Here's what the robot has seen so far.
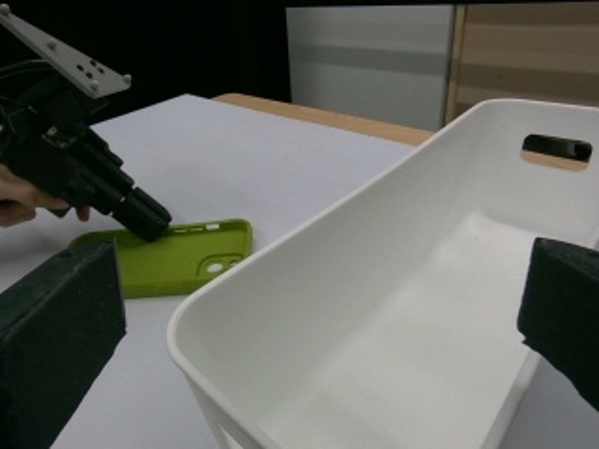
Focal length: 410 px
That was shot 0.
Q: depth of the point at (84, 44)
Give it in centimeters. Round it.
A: 104 centimeters
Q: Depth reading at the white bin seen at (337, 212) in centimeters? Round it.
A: 19 centimeters
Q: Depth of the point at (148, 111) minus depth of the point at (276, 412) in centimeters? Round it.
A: 48 centimeters
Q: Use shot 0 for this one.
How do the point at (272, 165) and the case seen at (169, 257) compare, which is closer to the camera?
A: the case seen at (169, 257)
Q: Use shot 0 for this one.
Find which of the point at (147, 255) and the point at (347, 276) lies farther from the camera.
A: the point at (147, 255)
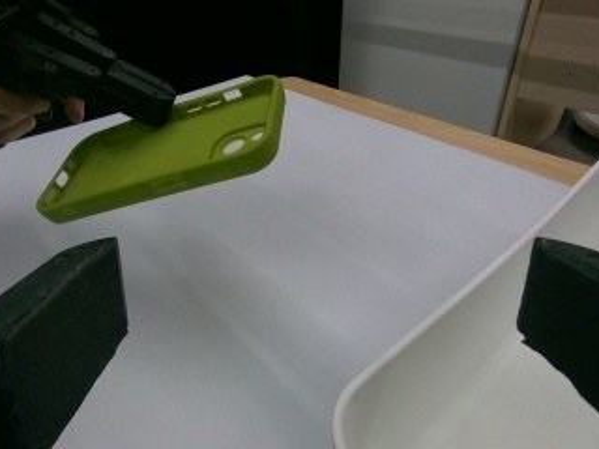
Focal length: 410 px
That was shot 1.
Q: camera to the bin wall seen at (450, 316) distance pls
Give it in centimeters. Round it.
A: 16 centimeters
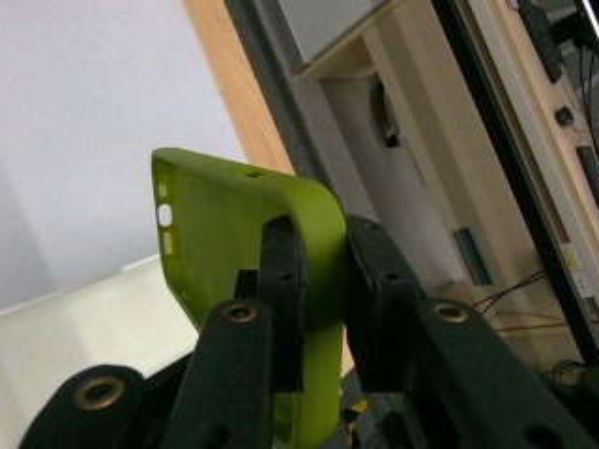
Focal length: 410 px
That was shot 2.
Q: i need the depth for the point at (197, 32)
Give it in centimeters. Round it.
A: 53 centimeters
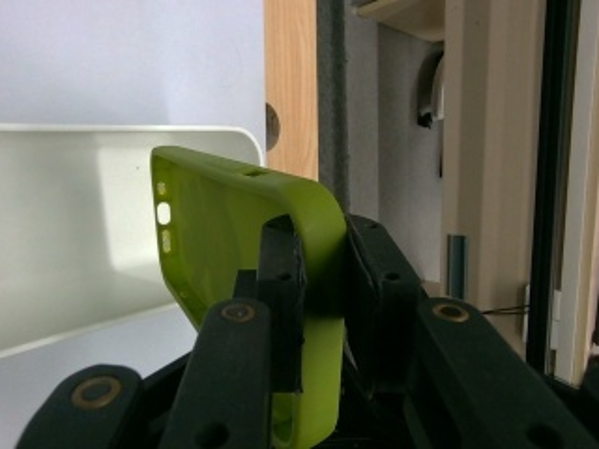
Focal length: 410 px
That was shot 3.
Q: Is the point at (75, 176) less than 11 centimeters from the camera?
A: no
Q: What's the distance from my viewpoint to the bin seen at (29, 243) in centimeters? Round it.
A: 24 centimeters
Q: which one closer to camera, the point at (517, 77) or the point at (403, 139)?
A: the point at (517, 77)
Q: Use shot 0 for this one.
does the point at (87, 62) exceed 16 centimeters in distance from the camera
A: yes
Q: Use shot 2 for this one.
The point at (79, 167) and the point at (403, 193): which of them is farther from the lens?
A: the point at (403, 193)
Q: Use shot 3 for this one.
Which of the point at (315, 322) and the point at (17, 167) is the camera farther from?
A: the point at (17, 167)
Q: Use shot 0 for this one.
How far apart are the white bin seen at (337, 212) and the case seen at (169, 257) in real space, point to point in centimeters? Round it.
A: 18 centimeters
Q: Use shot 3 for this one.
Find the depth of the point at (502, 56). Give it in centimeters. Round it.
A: 120 centimeters
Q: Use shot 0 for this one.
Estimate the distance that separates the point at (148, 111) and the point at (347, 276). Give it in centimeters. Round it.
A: 59 centimeters
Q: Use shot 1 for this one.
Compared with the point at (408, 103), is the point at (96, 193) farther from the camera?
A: no
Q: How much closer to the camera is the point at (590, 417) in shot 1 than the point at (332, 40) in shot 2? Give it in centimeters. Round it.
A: 131 centimeters
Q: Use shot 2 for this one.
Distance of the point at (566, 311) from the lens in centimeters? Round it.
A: 98 centimeters
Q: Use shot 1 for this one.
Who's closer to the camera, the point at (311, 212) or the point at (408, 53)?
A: the point at (311, 212)
